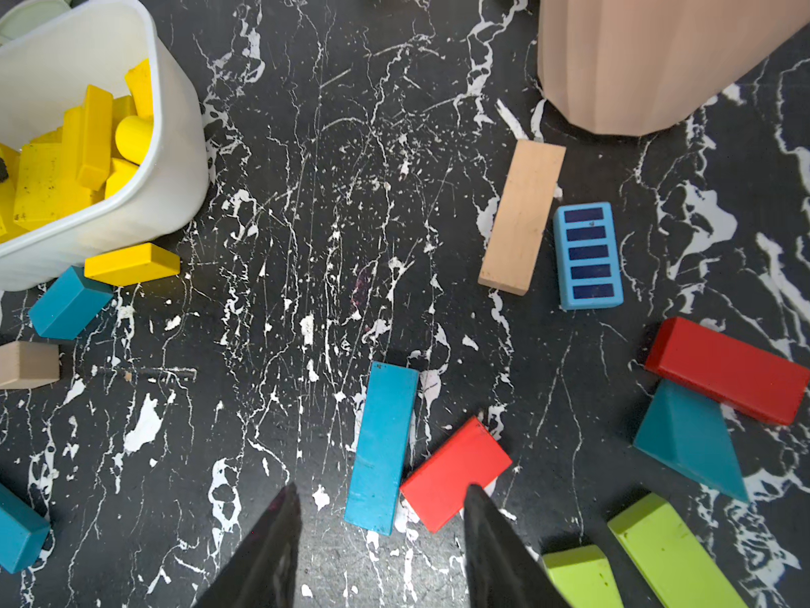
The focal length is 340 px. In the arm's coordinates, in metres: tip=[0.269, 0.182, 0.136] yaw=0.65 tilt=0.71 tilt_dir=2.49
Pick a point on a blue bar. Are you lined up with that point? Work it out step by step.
Blue bar: pixel (381, 447)
Going straight down, the gripper lands at: (427, 439)
Offset right in the image ≈ -0.026 m
Offset up in the image ≈ -0.003 m
Image right, in the arm's axes = (cos(yaw), sin(yaw)) = (cos(0.65), sin(0.65)) = (0.796, 0.605)
Image up, in the arm's axes = (-sin(yaw), cos(yaw)) = (-0.605, 0.796)
Move = offset right × image right + offset up × image up = -0.026 × (0.796, 0.605) + (-0.003) × (-0.605, 0.796) = (-0.019, -0.018) m
Target = tip + move = (0.269, 0.182) + (-0.019, -0.018) = (0.250, 0.164) m
Length of the move = √((-0.019)² + (-0.018)²) = 0.026 m
Lined up (within 0.02 m)? 0.026 ≥ 0.02, so no
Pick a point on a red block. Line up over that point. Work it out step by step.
Red block: pixel (451, 472)
Going straight down, the gripper lands at: (427, 439)
Offset right in the image ≈ 0.015 m
Offset up in the image ≈ -0.014 m
Image right, in the arm's axes = (cos(yaw), sin(yaw)) = (cos(0.65), sin(0.65)) = (0.796, 0.605)
Image up, in the arm's axes = (-sin(yaw), cos(yaw)) = (-0.605, 0.796)
Move = offset right × image right + offset up × image up = 0.015 × (0.796, 0.605) + (-0.014) × (-0.605, 0.796) = (0.020, -0.002) m
Target = tip + move = (0.269, 0.182) + (0.020, -0.002) = (0.289, 0.180) m
Length of the move = √(0.020² + (-0.002)²) = 0.02010 m
Lined up before moving (within 0.02 m)? 0.02010 ≥ 0.02, so no
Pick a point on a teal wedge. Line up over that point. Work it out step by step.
Teal wedge: pixel (689, 442)
Going straight down, the gripper lands at: (427, 439)
Offset right in the image ≈ 0.127 m
Offset up in the image ≈ 0.008 m
Image right, in the arm's axes = (cos(yaw), sin(yaw)) = (cos(0.65), sin(0.65)) = (0.796, 0.605)
Image up, in the arm's axes = (-sin(yaw), cos(yaw)) = (-0.605, 0.796)
Move = offset right × image right + offset up × image up = 0.127 × (0.796, 0.605) + 0.008 × (-0.605, 0.796) = (0.096, 0.083) m
Target = tip + move = (0.269, 0.182) + (0.096, 0.083) = (0.365, 0.265) m
Length of the move = √(0.096² + 0.083²) = 0.127 m
Lined up before moving (within 0.02 m)? 0.127 ≥ 0.02, so no
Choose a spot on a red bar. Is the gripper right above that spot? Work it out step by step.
Red bar: pixel (729, 369)
Going straight down, the gripper lands at: (427, 439)
Offset right in the image ≈ 0.156 m
Offset up in the image ≈ 0.040 m
Image right, in the arm's axes = (cos(yaw), sin(yaw)) = (cos(0.65), sin(0.65)) = (0.796, 0.605)
Image up, in the arm's axes = (-sin(yaw), cos(yaw)) = (-0.605, 0.796)
Move = offset right × image right + offset up × image up = 0.156 × (0.796, 0.605) + 0.040 × (-0.605, 0.796) = (0.100, 0.126) m
Target = tip + move = (0.269, 0.182) + (0.100, 0.126) = (0.369, 0.308) m
Length of the move = √(0.100² + 0.126²) = 0.161 m
Lined up (within 0.02 m)? 0.161 ≥ 0.02, so no
